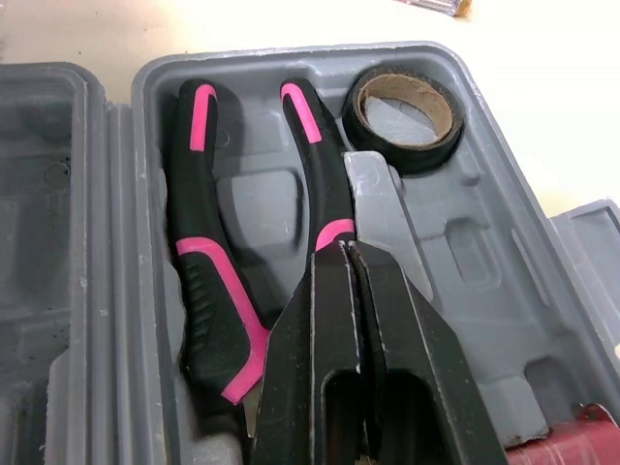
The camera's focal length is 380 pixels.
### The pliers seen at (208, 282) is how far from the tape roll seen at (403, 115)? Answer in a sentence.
The tape roll seen at (403, 115) and the pliers seen at (208, 282) sit about 8.9cm from each other.

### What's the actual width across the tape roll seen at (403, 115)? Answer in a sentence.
The tape roll seen at (403, 115) is roughly 4.0cm across.

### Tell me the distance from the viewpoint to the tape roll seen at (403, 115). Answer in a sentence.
The camera sees the tape roll seen at (403, 115) at a depth of 13.4cm.

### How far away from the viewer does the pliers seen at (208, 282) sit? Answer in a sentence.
The pliers seen at (208, 282) has a depth from the camera of 9.4cm.

